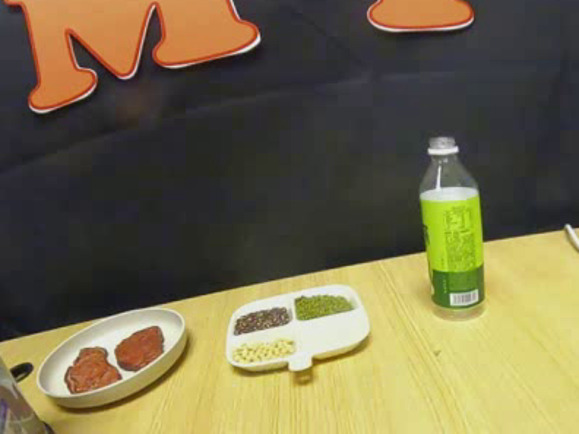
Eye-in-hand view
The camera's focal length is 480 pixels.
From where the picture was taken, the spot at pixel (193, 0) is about 629 mm away.
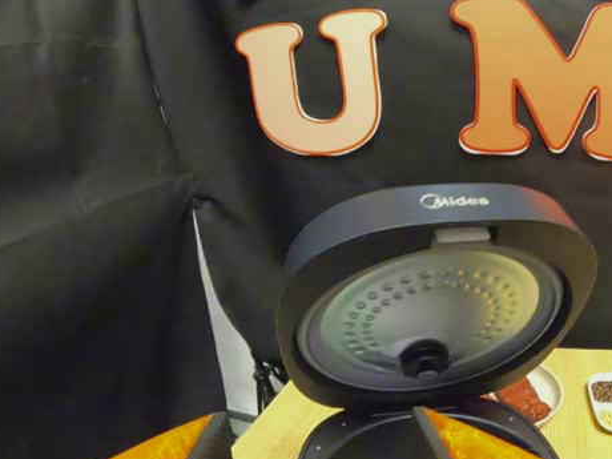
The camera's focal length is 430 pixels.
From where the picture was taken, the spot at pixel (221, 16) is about 824 mm away.
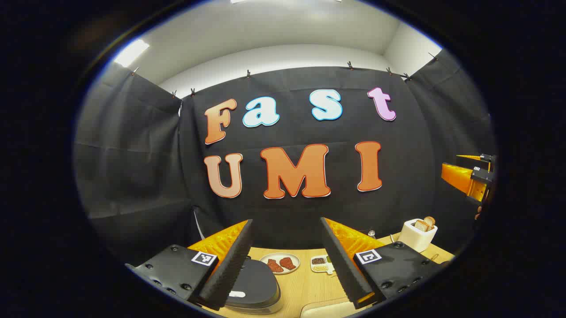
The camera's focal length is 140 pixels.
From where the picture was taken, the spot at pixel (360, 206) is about 647 mm away.
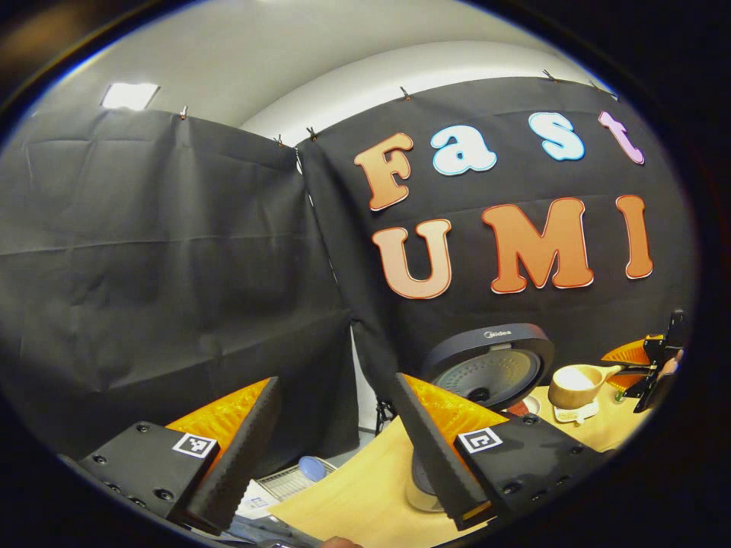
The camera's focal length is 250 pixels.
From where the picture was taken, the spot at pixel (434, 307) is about 897 mm away.
